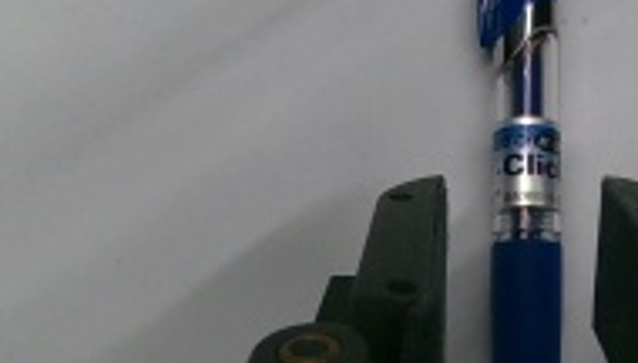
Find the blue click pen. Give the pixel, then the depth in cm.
(x=525, y=166), 12cm

